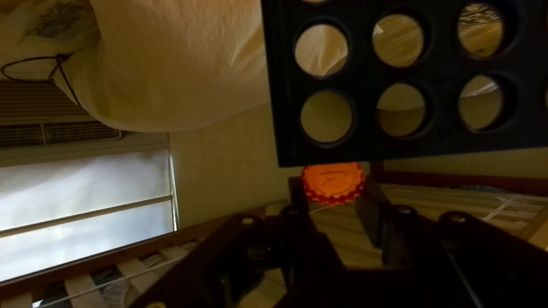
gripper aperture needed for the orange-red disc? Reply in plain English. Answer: Close to 0.020 meters.
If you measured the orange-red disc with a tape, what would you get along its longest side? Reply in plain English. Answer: Looks like 0.031 meters.
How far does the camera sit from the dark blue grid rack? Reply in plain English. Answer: Its depth is about 0.144 meters.
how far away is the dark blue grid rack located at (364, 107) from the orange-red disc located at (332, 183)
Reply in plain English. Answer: About 0.039 meters.
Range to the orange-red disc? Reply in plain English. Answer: That's 0.152 meters.
